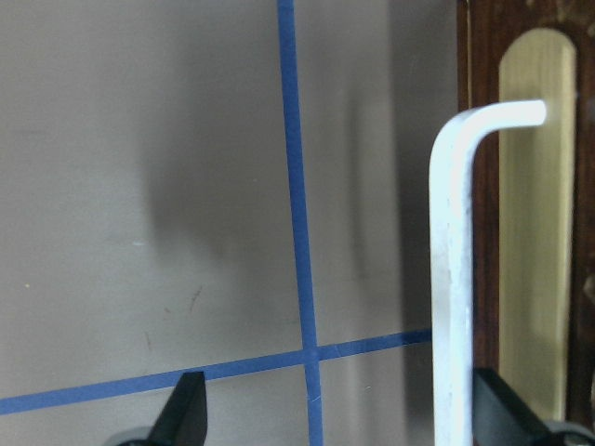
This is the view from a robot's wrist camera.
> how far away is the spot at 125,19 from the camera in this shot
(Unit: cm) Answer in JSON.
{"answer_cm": 24.1}
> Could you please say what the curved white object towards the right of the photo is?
A bar handle
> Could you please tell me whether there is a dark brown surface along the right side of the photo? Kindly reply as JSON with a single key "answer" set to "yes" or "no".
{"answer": "yes"}
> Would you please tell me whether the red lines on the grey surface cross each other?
They cross, but they're blue, not red.
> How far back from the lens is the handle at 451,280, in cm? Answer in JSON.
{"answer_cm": 14.3}
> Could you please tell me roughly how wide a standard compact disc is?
About 12 centimetres
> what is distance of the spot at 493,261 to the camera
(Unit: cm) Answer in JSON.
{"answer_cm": 18.4}
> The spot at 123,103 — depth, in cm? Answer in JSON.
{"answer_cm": 24.7}
